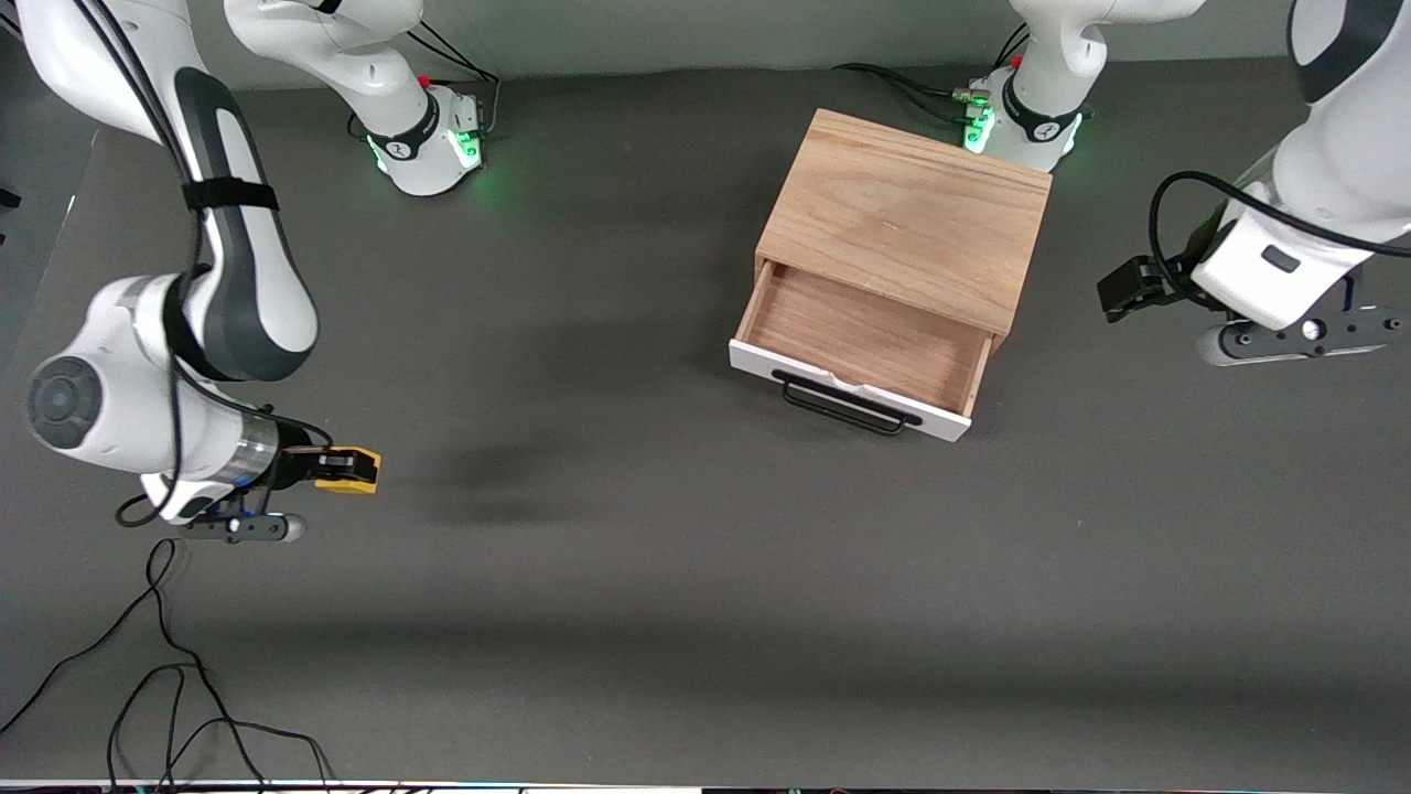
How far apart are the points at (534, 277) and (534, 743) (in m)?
0.707
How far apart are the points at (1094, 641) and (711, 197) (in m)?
0.883
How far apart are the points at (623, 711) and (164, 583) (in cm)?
70.1
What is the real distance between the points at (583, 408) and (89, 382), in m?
0.641
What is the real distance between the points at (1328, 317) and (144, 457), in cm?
152.0
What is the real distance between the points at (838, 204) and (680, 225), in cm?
32.7
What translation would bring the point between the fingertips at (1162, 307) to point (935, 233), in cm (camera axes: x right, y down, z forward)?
-10.8, -13.6, 30.5
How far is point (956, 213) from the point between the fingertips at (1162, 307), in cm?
36.4
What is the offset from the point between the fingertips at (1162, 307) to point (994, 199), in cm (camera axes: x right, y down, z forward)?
-2.3, -18.6, 31.9
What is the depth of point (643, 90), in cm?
132.0
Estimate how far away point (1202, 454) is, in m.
1.047
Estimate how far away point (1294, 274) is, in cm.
44.1
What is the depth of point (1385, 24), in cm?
36.7
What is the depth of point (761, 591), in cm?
101.0
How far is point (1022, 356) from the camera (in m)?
1.113
